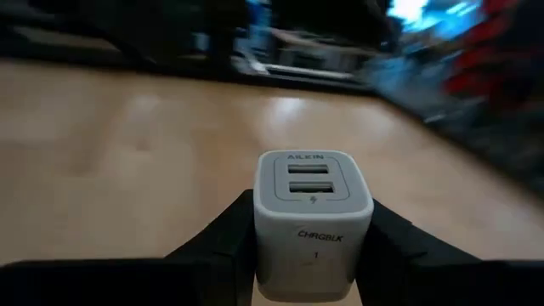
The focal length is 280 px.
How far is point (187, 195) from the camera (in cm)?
24.6
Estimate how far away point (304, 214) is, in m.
0.072
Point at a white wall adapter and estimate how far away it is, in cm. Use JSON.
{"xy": [312, 198], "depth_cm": 7.6}
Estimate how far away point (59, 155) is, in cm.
25.8
